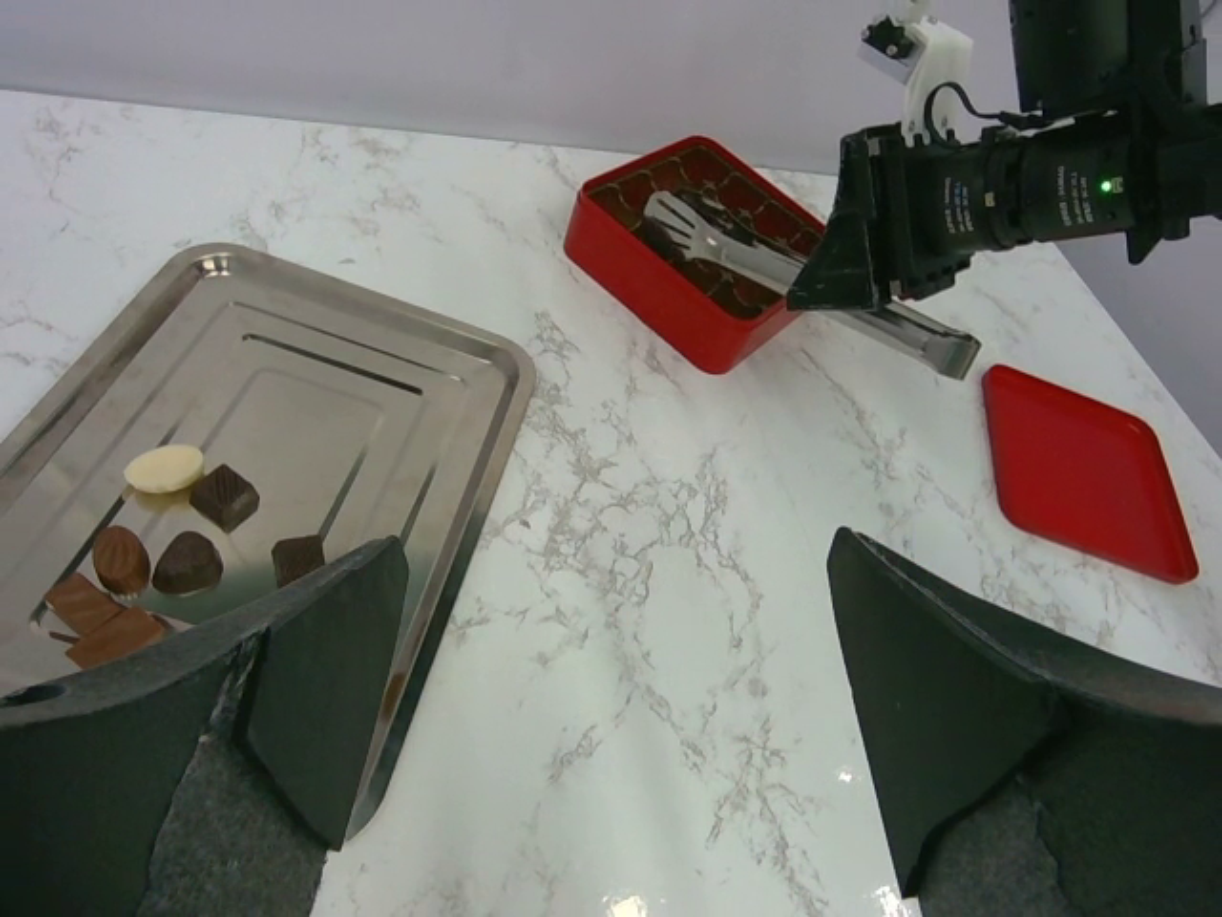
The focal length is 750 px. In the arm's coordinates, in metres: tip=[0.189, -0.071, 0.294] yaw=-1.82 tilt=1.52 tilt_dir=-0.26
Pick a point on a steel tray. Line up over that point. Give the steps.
Steel tray: pixel (367, 409)
Going straight down, the gripper lands at: (461, 829)
Gap right in the picture: about -0.094 m
Gap up in the picture: about 0.247 m
Picture right, in the arm's axes = (cos(yaw), sin(yaw)) = (cos(-1.82), sin(-1.82)) = (-0.247, -0.969)
Picture up, in the arm's axes = (-sin(yaw), cos(yaw)) = (0.969, -0.247)
Move = gap right * picture right + gap up * picture up = -0.094 * (-0.247, -0.969) + 0.247 * (0.969, -0.247) = (0.263, 0.030) m
Target = tip + move = (0.189, -0.071) + (0.263, 0.030) = (0.452, -0.041) m
Length of the move = sqrt(0.263^2 + 0.030^2) = 0.265 m
Lined up already (within 0.02 m)? 0.265 >= 0.02, so no
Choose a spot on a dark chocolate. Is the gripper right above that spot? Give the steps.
Dark chocolate: pixel (294, 554)
Going straight down, the gripper lands at: (461, 829)
Gap right in the picture: about -0.109 m
Gap up in the picture: about 0.129 m
Picture right, in the arm's axes = (cos(yaw), sin(yaw)) = (cos(-1.82), sin(-1.82)) = (-0.247, -0.969)
Picture up, in the arm's axes = (-sin(yaw), cos(yaw)) = (0.969, -0.247)
Move = gap right * picture right + gap up * picture up = -0.109 * (-0.247, -0.969) + 0.129 * (0.969, -0.247) = (0.152, 0.074) m
Target = tip + move = (0.189, -0.071) + (0.152, 0.074) = (0.341, 0.003) m
Length of the move = sqrt(0.152^2 + 0.074^2) = 0.169 m
Lined up (within 0.02 m)? 0.169 >= 0.02, so no
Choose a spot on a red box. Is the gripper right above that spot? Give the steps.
Red box: pixel (711, 314)
Going straight down, the gripper lands at: (461, 829)
Gap right in the picture: about 0.134 m
Gap up in the picture: about 0.349 m
Picture right, in the arm's axes = (cos(yaw), sin(yaw)) = (cos(-1.82), sin(-1.82)) = (-0.247, -0.969)
Picture up, in the arm's axes = (-sin(yaw), cos(yaw)) = (0.969, -0.247)
Move = gap right * picture right + gap up * picture up = 0.134 * (-0.247, -0.969) + 0.349 * (0.969, -0.247) = (0.305, -0.216) m
Target = tip + move = (0.189, -0.071) + (0.305, -0.216) = (0.494, -0.287) m
Length of the move = sqrt(0.305^2 + (-0.216)^2) = 0.374 m
Lined up (within 0.02 m)? 0.374 >= 0.02, so no
